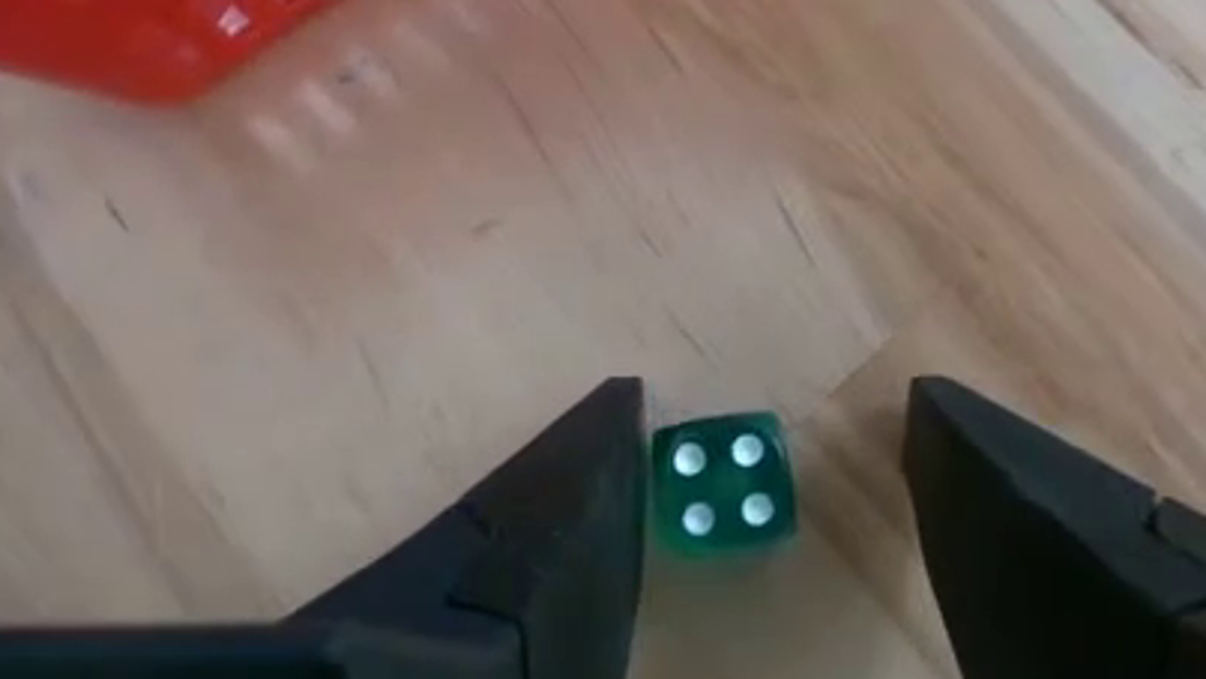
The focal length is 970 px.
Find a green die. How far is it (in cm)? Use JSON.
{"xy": [716, 483], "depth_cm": 9.7}
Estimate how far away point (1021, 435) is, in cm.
8.8
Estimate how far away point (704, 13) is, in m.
0.121
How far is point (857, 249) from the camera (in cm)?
11.2
